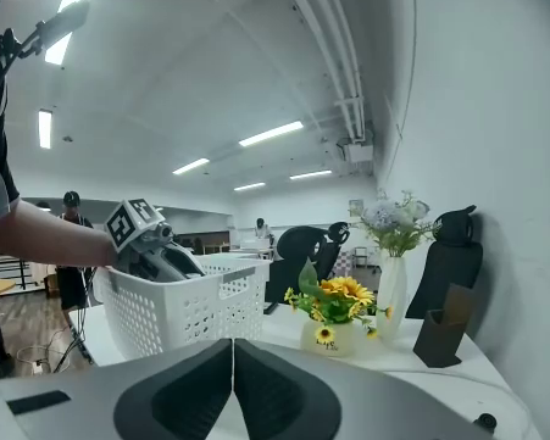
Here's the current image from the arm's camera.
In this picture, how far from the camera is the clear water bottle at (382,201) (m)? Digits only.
No clear water bottle visible

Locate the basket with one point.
(188,301)

